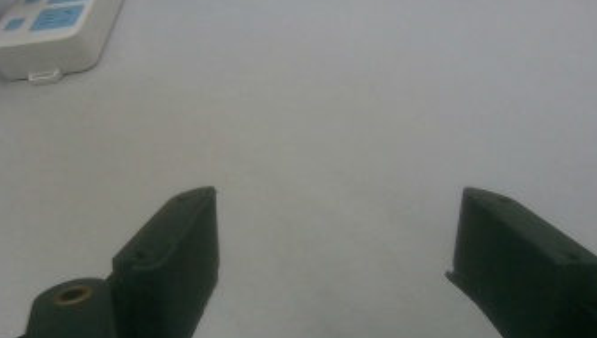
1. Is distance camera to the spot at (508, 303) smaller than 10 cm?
Yes.
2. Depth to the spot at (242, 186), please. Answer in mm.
208 mm.
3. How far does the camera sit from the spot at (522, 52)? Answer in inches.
10.5 in.
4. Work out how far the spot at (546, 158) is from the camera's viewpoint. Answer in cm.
20.6 cm.
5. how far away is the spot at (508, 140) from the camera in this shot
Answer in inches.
8.5 in.
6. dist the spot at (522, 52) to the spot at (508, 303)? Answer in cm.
24.3 cm.
